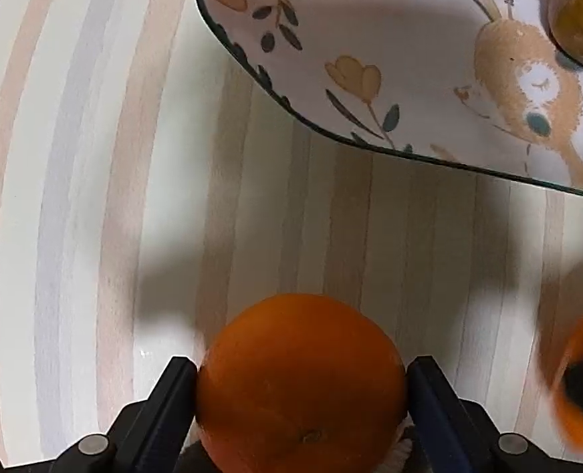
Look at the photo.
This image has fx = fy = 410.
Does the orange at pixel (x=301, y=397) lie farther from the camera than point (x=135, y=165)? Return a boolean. False
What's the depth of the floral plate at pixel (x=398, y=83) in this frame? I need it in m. 0.147
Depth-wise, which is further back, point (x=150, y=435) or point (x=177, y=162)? point (x=177, y=162)
